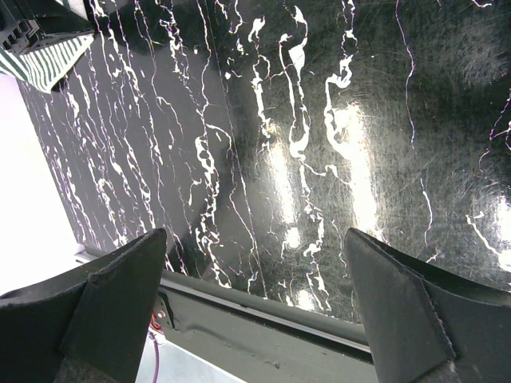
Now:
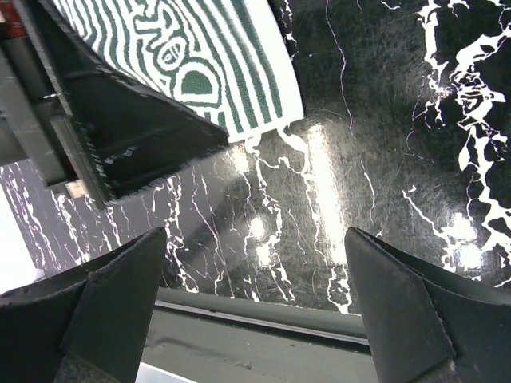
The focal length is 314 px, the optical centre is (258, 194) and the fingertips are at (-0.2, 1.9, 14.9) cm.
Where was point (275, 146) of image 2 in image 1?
[323, 152]
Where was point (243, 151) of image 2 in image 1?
[288, 154]
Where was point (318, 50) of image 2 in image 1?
[383, 51]
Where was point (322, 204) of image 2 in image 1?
[369, 219]
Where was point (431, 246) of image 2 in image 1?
[494, 279]
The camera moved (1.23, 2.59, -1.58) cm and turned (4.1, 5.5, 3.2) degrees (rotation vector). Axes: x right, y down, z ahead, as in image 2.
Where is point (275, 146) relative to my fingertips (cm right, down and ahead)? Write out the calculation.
Match in image 1: (323, 152)
Lens distortion: small
Corrected for the turn = (323, 152) rotated by (-4.1, -5.5, -3.2) degrees = (290, 172)
Disparity in y = 172 - 146 = 26 px
Pixels from centre = 172 - 194 = -22 px
Depth = (focal length * move down - pixels from centre * move ahead) / disparity = (314 * 2.59 - (-22) * (-1.58)) / 26 = (813.26 - 34.76) / 26 = 778.5 / 26 = 29.9 cm
Right of the camera = (x - centre x) * depth / focal length = (275 - 258) * 29.9 / 314 = 1.6 cm
Down from the camera = (y - centre y) * depth / focal length = (146 - 194) * 29.9 / 314 = -4.6 cm
From the fingertips = (right, down, depth) - fingertips = (1.6, -4.6, 29.9) - (-0.2, 1.9, 14.9) = (1.8, -6.5, 15.0) cm
Between the fingers? no
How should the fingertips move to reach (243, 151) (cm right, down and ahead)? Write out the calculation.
Match in image 1: (288, 154)
Lens distortion: small
Corrected for the turn = (288, 154) rotated by (-4.1, -5.5, -3.2) degrees = (256, 176)
Disparity in y = 176 - 151 = 25 px
Pixels from centre = 176 - 194 = -18 px
Depth = (focal length * move down - pixels from centre * move ahead) / disparity = (314 * 2.59 - (-18) * (-1.58)) / 25 = (813.26 - 28.44) / 25 = 784.82 / 25 = 31.4 cm
Right of the camera = (x - centre x) * depth / focal length = (243 - 258) * 31.4 / 314 = -1.5 cm
Down from the camera = (y - centre y) * depth / focal length = (151 - 194) * 31.4 / 314 = -4.3 cm
From the fingertips = (right, down, depth) - fingertips = (-1.5, -4.3, 31.4) - (-0.2, 1.9, 14.9) = (-1.3, -6.2, 16.5) cm
Between the fingers? no
